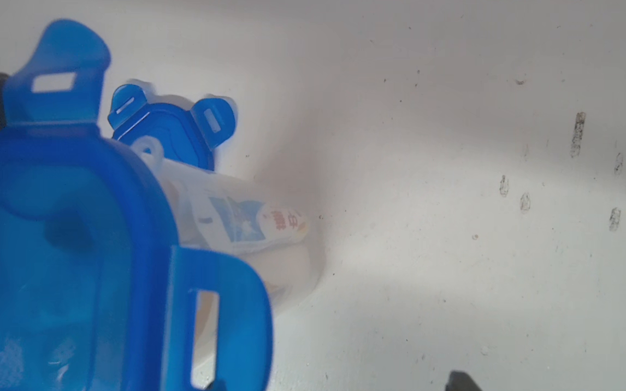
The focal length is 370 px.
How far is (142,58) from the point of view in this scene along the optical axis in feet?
0.925

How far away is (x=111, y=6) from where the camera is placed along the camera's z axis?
0.298 m

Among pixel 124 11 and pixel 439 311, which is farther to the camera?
pixel 124 11

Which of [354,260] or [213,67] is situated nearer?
[354,260]

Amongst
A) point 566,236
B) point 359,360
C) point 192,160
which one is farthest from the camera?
point 192,160

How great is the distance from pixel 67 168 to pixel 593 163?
0.224m

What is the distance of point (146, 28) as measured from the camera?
0.284 meters

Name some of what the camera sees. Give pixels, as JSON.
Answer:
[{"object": "toothpaste tube", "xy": [246, 219]}]

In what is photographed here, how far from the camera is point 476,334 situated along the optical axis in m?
0.194

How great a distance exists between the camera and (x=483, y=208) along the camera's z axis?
0.198 metres

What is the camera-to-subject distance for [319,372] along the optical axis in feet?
0.712

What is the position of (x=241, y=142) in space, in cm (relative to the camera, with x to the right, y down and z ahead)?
(-4.8, -3.3, 24.8)

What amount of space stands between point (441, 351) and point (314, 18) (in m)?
0.204

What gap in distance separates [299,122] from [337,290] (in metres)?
0.101

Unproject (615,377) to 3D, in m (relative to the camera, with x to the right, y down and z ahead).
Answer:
(0.144, 0.081, 0.174)

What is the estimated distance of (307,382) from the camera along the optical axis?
219 mm

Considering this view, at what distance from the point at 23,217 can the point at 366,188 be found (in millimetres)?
163

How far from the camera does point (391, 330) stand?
207mm
